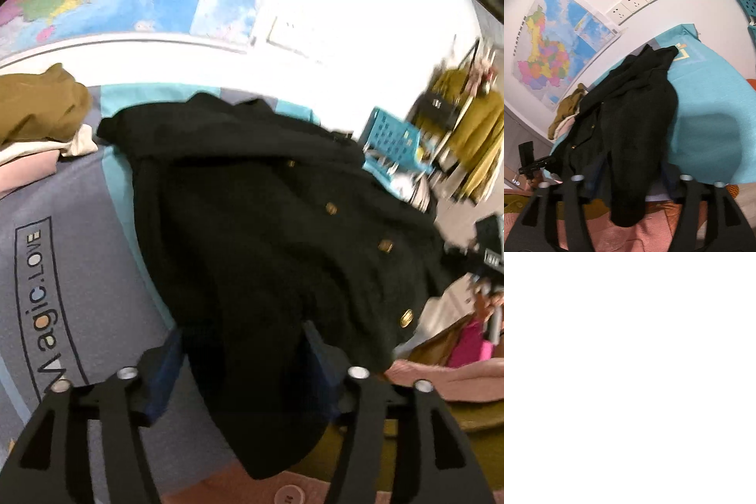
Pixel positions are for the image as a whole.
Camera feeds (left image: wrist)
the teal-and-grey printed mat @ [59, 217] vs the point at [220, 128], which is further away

point at [220, 128]

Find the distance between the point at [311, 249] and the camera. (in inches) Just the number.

7.5

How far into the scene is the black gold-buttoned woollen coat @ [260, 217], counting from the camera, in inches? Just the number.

7.9

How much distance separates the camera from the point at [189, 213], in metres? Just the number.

0.177

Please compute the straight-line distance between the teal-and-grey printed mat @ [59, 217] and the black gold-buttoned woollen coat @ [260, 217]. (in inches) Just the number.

7.1

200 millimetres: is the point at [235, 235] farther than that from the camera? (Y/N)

N.

